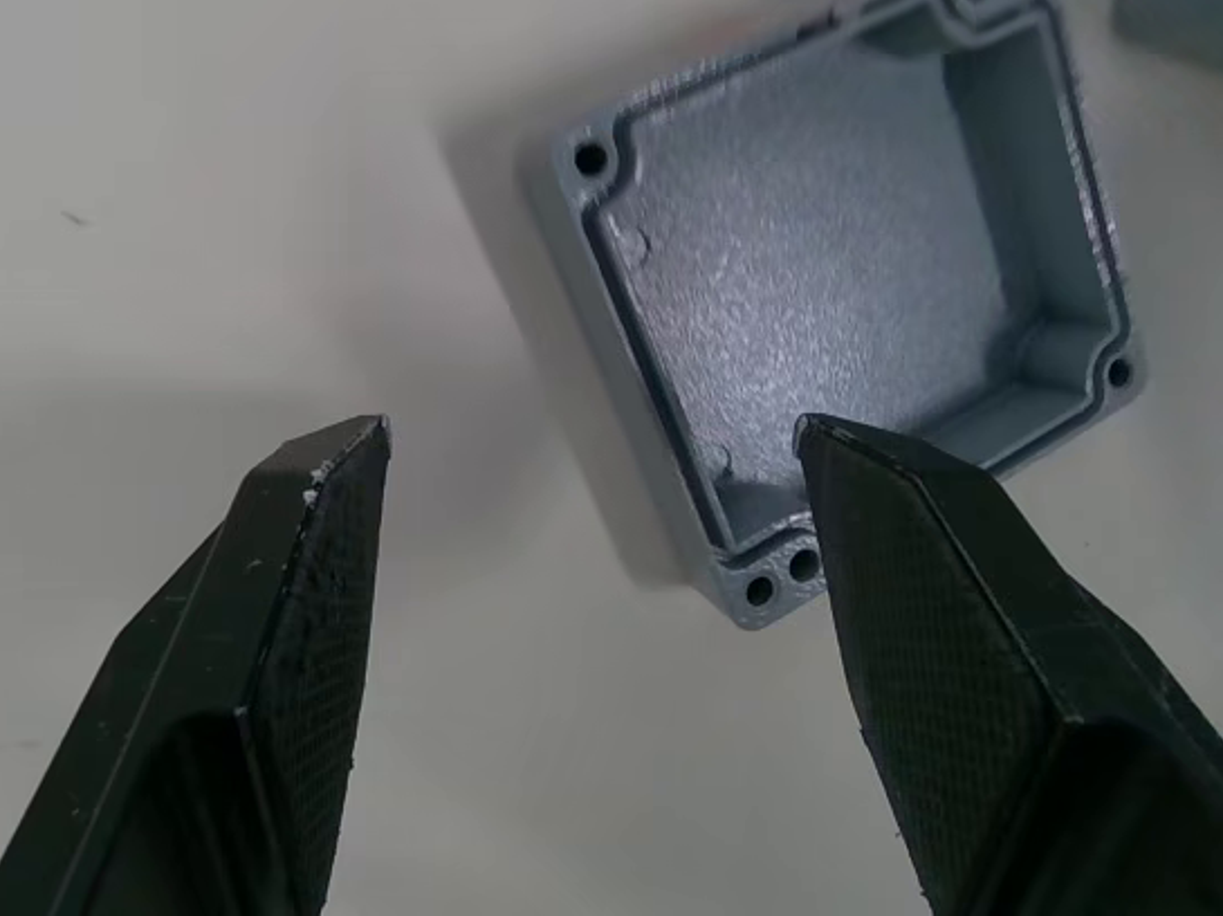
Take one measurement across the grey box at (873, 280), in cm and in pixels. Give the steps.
Actual size ≈ 8.1 cm
Opposite edges: (613, 395), (1096, 183)
Size in the image = √((1096 - 613)² + (395 - 183)²) = 527 px
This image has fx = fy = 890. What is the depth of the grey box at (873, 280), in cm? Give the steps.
Depth = focal length · actual size / size in the image = 890 · 8.1 / 527 = 13.7 cm
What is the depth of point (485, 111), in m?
0.118
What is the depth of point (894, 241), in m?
0.133
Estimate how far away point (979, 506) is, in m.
0.071
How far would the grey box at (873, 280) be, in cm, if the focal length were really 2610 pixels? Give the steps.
Depth = focal length · actual size / size in the image = 2610 · 8.1 / 527 = 40.1 cm
